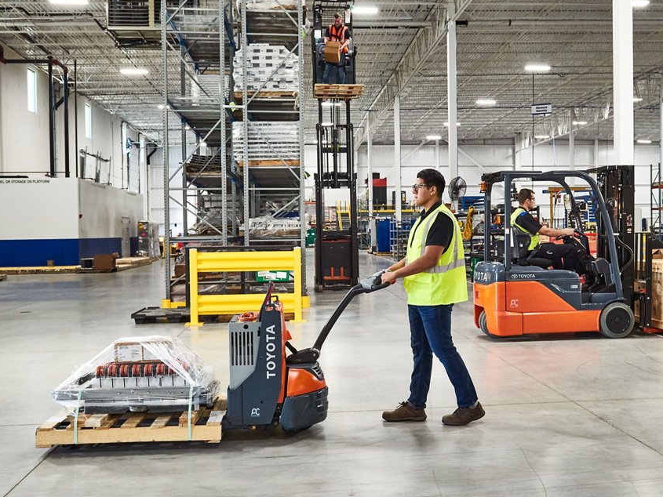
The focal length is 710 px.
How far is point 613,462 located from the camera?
4031mm

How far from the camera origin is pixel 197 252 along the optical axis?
10647mm

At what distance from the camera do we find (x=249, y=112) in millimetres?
12620

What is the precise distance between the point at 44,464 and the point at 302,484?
1.66 m

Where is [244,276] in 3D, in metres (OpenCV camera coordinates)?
(-1.47, 0.47, 12.26)

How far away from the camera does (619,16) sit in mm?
9741

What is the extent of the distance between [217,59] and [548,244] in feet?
26.2

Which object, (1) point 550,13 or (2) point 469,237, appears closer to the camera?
(2) point 469,237

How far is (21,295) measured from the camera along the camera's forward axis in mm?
16112

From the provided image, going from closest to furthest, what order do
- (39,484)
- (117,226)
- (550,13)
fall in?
(39,484), (550,13), (117,226)

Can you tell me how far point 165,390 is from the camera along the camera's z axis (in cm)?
488

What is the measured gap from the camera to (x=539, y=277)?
864 centimetres

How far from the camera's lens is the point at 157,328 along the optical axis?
1041 centimetres

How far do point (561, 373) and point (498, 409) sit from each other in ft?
5.37

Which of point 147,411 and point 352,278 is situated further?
point 352,278

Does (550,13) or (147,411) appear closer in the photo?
(147,411)

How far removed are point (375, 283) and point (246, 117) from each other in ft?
24.2

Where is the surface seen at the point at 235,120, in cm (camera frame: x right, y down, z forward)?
(-165, -223, 1247)

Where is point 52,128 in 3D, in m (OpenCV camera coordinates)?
(-10.34, -4.51, 27.46)

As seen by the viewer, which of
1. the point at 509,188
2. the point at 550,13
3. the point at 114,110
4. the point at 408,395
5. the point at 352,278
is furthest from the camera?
the point at 114,110

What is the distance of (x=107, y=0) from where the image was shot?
1574 centimetres

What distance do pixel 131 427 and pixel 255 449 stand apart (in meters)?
0.80

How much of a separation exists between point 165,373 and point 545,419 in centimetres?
270
